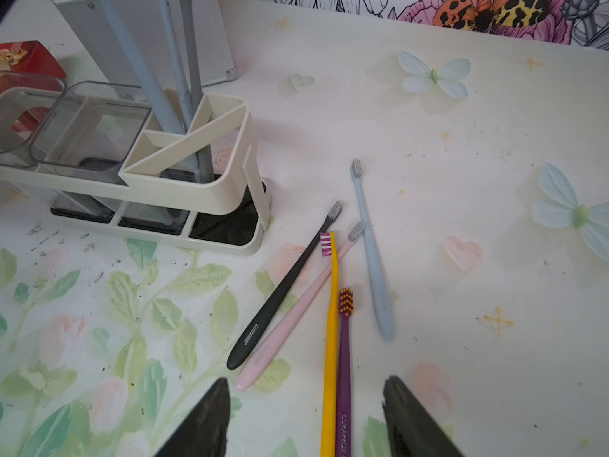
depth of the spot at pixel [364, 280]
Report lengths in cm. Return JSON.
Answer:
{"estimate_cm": 25.8}
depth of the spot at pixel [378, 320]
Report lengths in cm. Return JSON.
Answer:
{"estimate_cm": 23.8}
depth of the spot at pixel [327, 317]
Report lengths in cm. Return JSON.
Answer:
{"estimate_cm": 24.4}
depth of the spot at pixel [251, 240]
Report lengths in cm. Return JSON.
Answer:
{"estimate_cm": 25.8}
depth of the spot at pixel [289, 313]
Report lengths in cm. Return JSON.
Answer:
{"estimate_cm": 24.2}
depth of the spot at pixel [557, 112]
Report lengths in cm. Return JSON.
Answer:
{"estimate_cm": 34.8}
